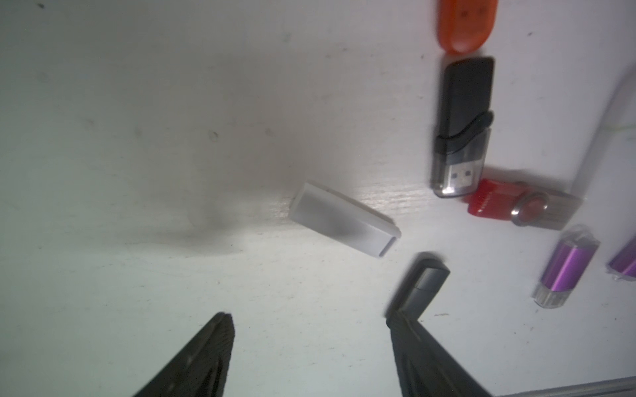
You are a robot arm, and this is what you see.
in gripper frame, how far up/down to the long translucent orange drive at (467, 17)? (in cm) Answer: Up by 10.5 cm
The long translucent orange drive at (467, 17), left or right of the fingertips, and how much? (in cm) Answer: Right by 5.2 cm
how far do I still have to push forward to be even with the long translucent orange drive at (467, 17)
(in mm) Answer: 32 mm
